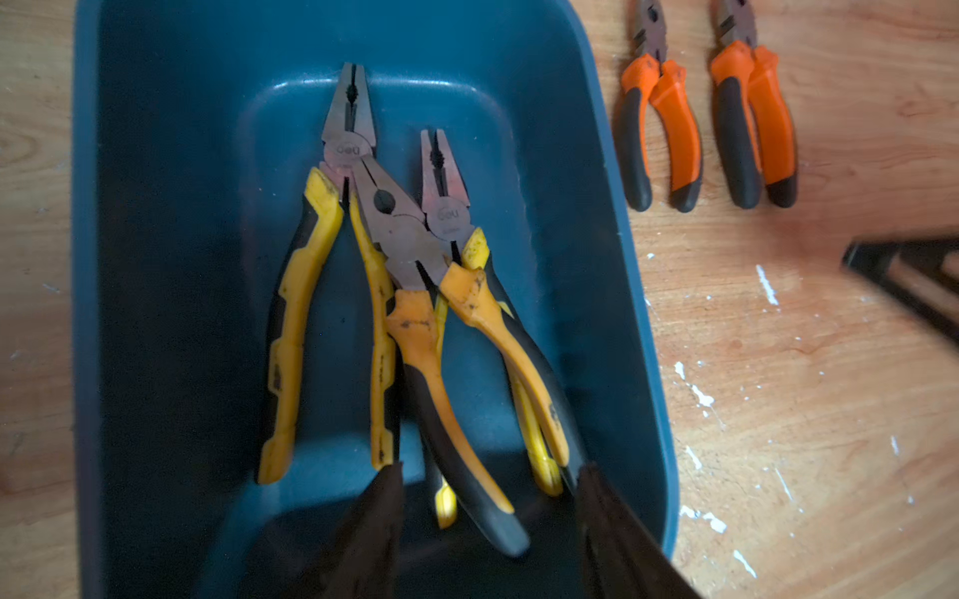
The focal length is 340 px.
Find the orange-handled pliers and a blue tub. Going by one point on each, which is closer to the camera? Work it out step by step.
Orange-handled pliers: pixel (757, 144), depth ≈ 23.0 cm
Blue tub: pixel (205, 90), depth ≈ 13.3 cm
Comparison: 13.3 < 23.0
Closer to the camera: blue tub
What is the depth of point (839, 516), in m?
0.210
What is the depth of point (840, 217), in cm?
25.1
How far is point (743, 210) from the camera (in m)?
0.229
